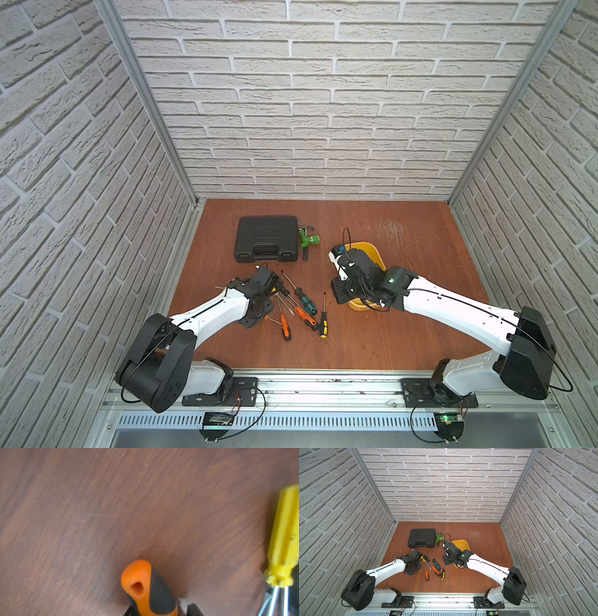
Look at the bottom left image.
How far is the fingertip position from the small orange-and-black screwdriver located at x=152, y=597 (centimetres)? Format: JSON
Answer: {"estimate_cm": 2.8}
